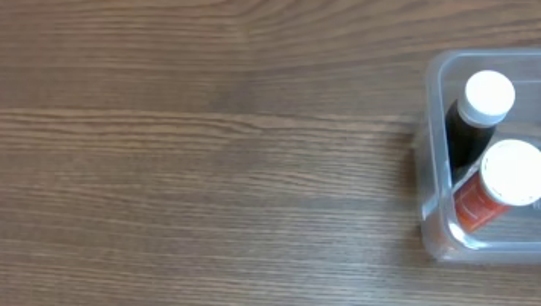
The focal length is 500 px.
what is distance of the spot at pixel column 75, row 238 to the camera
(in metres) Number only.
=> 0.386
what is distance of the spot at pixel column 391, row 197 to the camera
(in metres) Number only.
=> 0.383
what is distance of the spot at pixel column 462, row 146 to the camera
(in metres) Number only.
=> 0.318
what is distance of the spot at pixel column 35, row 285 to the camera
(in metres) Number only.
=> 0.374
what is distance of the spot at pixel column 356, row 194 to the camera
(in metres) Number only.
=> 0.386
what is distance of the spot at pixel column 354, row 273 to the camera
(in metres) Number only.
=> 0.364
